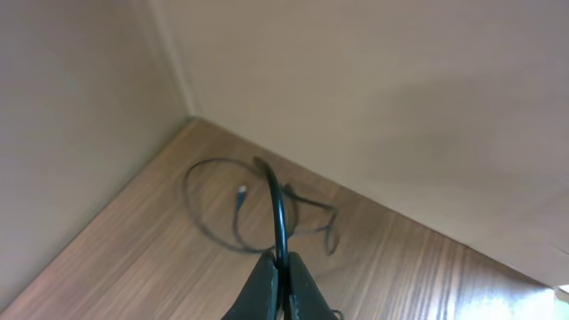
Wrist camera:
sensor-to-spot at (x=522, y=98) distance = 0.294 m
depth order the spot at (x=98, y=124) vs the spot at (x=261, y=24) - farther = the spot at (x=98, y=124)
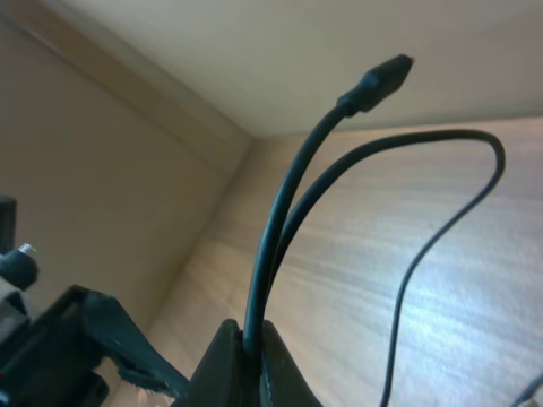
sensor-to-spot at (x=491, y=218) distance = 0.386 m
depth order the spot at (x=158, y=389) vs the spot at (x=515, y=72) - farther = the spot at (x=515, y=72)
